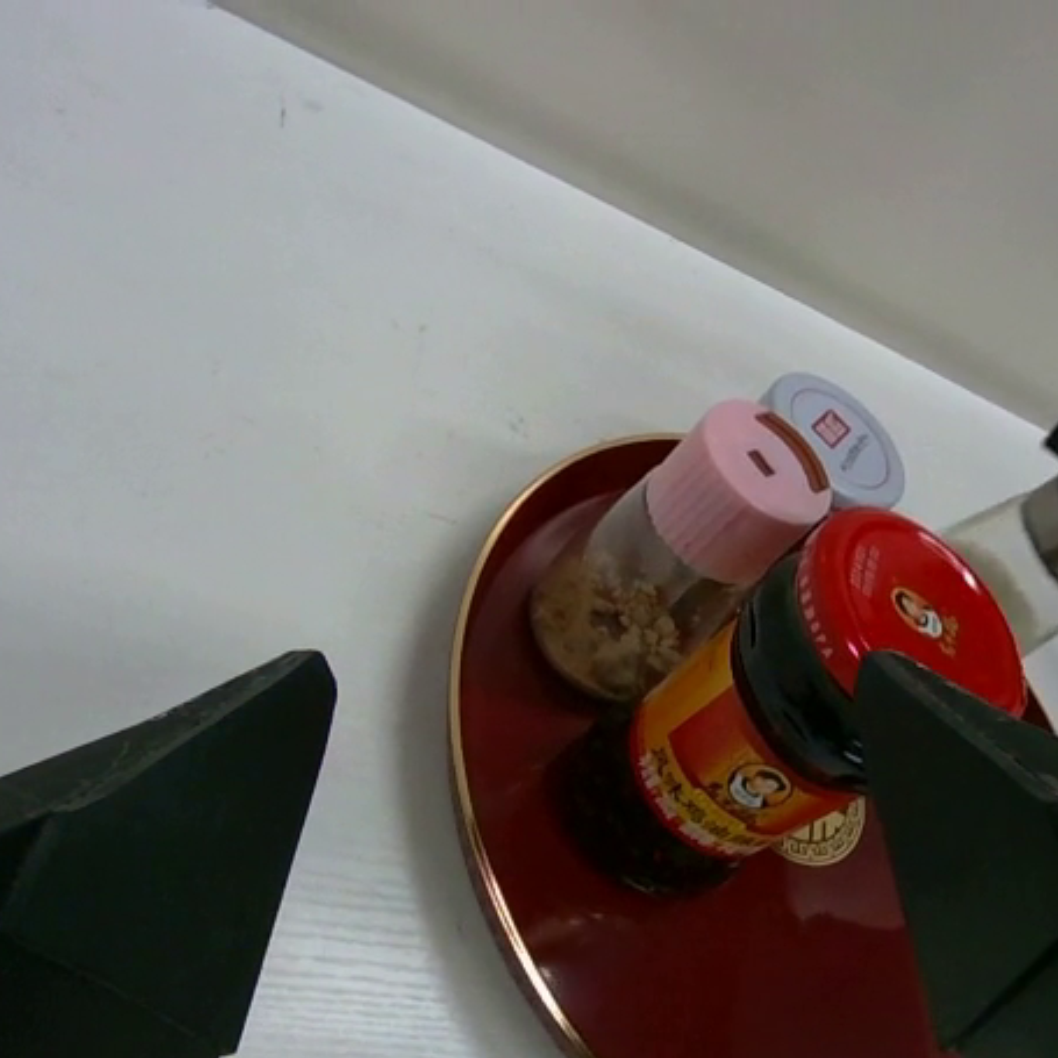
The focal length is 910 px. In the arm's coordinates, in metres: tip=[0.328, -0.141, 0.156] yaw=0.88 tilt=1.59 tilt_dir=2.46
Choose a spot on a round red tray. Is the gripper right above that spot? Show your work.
Round red tray: at (756, 998)
Spot straight below the gripper: (327, 929)
Gap right in the image ~ 0.140 m
Gap up in the image ~ 0.000 m
Image right, in the arm's axes = (cos(yaw), sin(yaw)) = (cos(0.88), sin(0.88)) = (0.637, 0.771)
Image up, in the arm's axes = (-sin(yaw), cos(yaw)) = (-0.771, 0.637)
Move = gap right * image right + gap up * image up = 0.140 * (0.637, 0.771) + 0.000 * (-0.771, 0.637) = (0.089, 0.108) m
Goal = tip + move = (0.328, -0.141) + (0.089, 0.108) = (0.417, -0.033) m
Distance to move = sqrt(0.089**2 + 0.108**2) = 0.140 m
Lined up (within 0.02 m)? 0.140 >= 0.02, so no
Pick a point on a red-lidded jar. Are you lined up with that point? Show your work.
Red-lidded jar: at (740, 754)
Spot straight below the gripper: (327, 929)
Gap right in the image ~ 0.072 m
Gap up in the image ~ 0.030 m
Image right, in the arm's axes = (cos(yaw), sin(yaw)) = (cos(0.88), sin(0.88)) = (0.637, 0.771)
Image up, in the arm's axes = (-sin(yaw), cos(yaw)) = (-0.771, 0.637)
Move = gap right * image right + gap up * image up = 0.072 * (0.637, 0.771) + 0.030 * (-0.771, 0.637) = (0.023, 0.075) m
Goal = tip + move = (0.328, -0.141) + (0.023, 0.075) = (0.351, -0.066) m
Distance to move = sqrt(0.023**2 + 0.075**2) = 0.078 m
Lined up (within 0.02 m)? 0.078 >= 0.02, so no
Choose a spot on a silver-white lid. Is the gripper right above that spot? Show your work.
Silver-white lid: at (849, 440)
Spot straight below the gripper: (327, 929)
Gap right in the image ~ 0.122 m
Gap up in the image ~ 0.160 m
Image right, in the arm's axes = (cos(yaw), sin(yaw)) = (cos(0.88), sin(0.88)) = (0.637, 0.771)
Image up, in the arm's axes = (-sin(yaw), cos(yaw)) = (-0.771, 0.637)
Move = gap right * image right + gap up * image up = 0.122 * (0.637, 0.771) + 0.160 * (-0.771, 0.637) = (-0.046, 0.196) m
Goal = tip + move = (0.328, -0.141) + (-0.046, 0.196) = (0.282, 0.055) m
Distance to move = sqrt((-0.046)**2 + 0.196**2) = 0.201 m
Lined up (within 0.02 m)? 0.201 >= 0.02, so no
